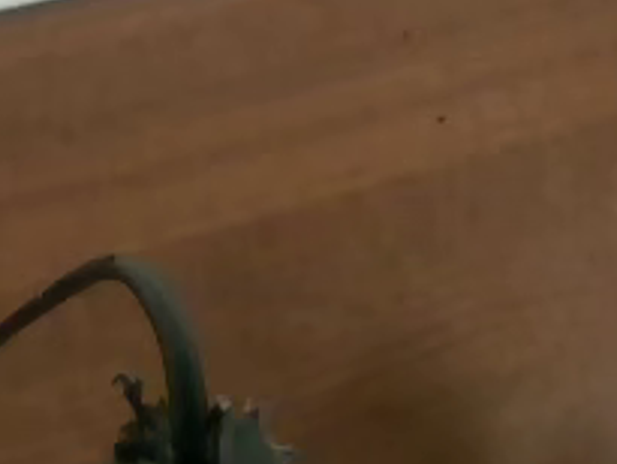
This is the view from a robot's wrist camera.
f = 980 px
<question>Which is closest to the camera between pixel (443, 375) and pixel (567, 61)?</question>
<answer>pixel (443, 375)</answer>
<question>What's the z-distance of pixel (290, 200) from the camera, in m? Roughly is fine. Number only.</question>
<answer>0.50</answer>
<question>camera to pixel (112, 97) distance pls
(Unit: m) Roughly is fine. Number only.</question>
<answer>0.50</answer>
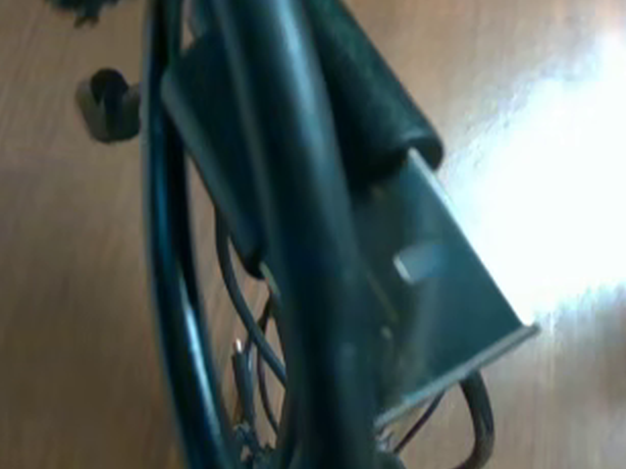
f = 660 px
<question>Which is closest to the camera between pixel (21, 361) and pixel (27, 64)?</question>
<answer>pixel (21, 361)</answer>
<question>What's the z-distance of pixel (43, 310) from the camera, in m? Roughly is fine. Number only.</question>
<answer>0.37</answer>
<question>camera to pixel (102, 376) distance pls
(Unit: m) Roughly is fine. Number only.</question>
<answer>0.36</answer>
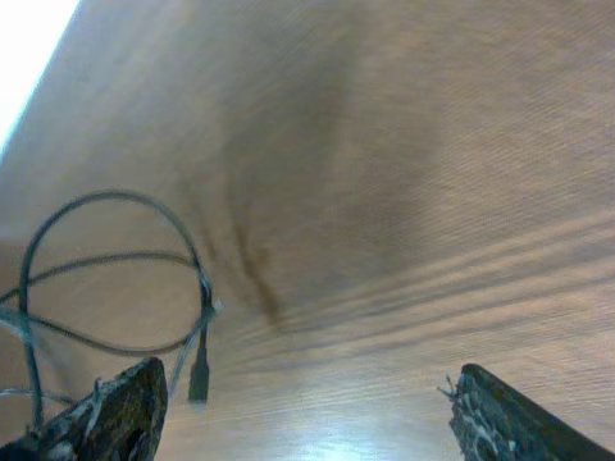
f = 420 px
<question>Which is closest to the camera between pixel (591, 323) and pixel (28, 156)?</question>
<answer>pixel (591, 323)</answer>
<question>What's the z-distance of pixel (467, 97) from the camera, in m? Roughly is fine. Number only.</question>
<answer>0.19</answer>
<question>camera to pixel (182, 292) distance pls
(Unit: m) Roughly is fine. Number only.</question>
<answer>0.35</answer>
